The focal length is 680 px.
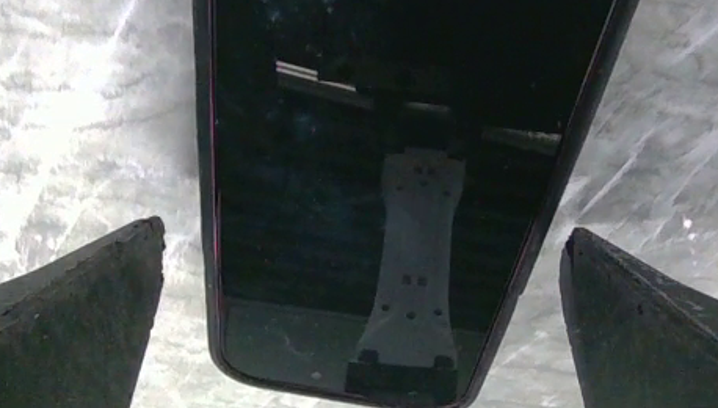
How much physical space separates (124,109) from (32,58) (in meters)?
0.02

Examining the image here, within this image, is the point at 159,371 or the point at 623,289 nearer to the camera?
the point at 623,289

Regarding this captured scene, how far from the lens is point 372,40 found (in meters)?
0.12

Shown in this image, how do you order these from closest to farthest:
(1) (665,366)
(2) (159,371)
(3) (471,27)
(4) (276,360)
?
1. (1) (665,366)
2. (3) (471,27)
3. (4) (276,360)
4. (2) (159,371)

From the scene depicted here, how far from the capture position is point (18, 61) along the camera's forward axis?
14.9cm

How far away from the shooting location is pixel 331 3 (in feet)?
0.40

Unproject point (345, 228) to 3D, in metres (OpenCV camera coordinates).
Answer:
(-0.003, 0.005, 0.155)

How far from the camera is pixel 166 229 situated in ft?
0.59

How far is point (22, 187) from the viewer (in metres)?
0.18

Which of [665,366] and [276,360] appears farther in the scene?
[276,360]

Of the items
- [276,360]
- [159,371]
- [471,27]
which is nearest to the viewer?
[471,27]

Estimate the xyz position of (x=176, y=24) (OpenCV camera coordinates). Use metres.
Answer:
(-0.037, -0.036, 0.136)

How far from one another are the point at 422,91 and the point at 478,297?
6.1 cm

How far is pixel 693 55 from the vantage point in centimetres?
12.4

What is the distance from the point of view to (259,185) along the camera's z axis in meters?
0.15

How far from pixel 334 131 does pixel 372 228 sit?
2.7 centimetres

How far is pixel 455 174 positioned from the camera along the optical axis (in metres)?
0.14

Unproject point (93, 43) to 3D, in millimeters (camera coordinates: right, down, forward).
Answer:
(-56, -34, 143)

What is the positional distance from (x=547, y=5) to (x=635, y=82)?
0.090 feet

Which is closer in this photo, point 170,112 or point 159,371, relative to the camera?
point 170,112

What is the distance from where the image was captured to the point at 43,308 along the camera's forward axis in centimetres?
10.1

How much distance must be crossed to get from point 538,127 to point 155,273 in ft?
0.28

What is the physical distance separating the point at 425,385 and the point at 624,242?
0.228ft
